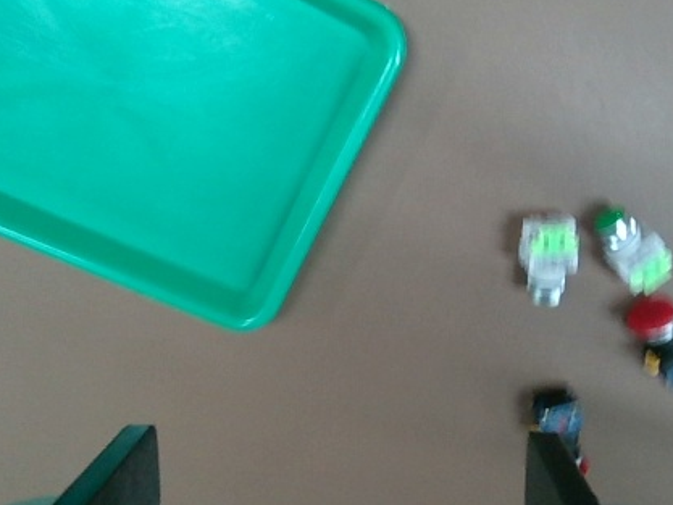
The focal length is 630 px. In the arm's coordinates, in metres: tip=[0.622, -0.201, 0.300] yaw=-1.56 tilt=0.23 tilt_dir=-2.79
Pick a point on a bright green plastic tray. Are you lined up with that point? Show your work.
Bright green plastic tray: at (110, 79)
Going straight down, the gripper lands at: (334, 197)
Gap right in the picture ≈ -0.146 m
Gap up in the picture ≈ 0.085 m
Picture right, in the arm's axes = (cos(yaw), sin(yaw)) = (cos(-1.56), sin(-1.56)) = (0.011, -1.000)
Picture up, in the arm's axes = (-sin(yaw), cos(yaw)) = (1.000, 0.011)
Move = gap right × picture right + gap up × picture up = -0.146 × (0.011, -1.000) + 0.085 × (1.000, 0.011) = (0.083, 0.147) m
New position = tip + move = (0.622, -0.201) + (0.083, 0.147) = (0.705, -0.054) m
Length of the move = √(0.083² + 0.147²) = 0.169 m
Lined up (within 0.02 m)? 0.169 ≥ 0.02, so no
